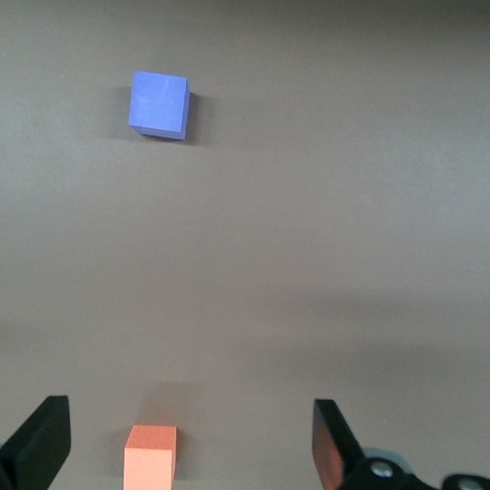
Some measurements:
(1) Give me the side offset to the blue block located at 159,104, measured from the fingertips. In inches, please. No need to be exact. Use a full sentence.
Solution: For the fingers to line up with the blue block located at 159,104, the hand should shift 2 inches to the left.
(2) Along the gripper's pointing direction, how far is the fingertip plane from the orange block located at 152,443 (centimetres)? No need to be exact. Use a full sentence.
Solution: The approach-axis offset between the TCP and the orange block located at 152,443 is 36 centimetres.
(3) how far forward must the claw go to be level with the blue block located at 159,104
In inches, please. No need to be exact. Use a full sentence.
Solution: The forward offset of the blue block located at 159,104 from the gripper's fingertips along the approach axis is 13 inches.
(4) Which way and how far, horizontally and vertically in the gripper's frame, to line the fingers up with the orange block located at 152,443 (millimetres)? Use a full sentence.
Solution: Aligning the claw with the orange block located at 152,443 in the gripper's own frame takes 79 millimetres to the left and 228 millimetres down.
